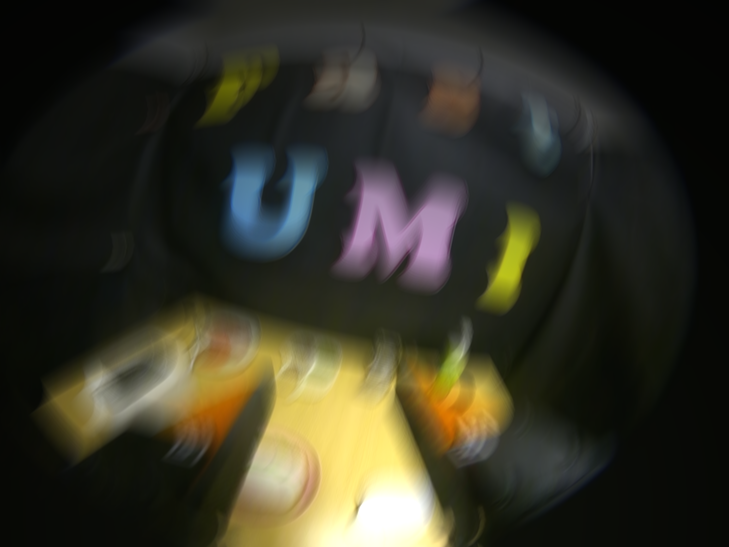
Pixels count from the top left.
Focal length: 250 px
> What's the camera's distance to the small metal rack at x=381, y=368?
0.601 m
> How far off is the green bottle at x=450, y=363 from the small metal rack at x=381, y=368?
0.185 m
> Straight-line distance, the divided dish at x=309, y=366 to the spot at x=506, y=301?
0.693 m
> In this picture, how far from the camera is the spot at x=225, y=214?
0.711 m
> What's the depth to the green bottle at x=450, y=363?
0.592 m
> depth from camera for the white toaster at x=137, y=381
0.226 m
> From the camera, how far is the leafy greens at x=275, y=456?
0.297 m
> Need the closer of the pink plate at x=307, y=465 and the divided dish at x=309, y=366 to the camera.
the pink plate
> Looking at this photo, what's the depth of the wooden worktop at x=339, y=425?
0.447 m
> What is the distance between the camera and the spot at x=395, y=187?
0.696 m
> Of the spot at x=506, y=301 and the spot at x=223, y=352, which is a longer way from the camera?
the spot at x=506, y=301
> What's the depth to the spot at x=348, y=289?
0.763 m
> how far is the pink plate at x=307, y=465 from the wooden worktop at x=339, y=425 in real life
0.159 m
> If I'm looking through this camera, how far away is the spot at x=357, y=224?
0.720 m
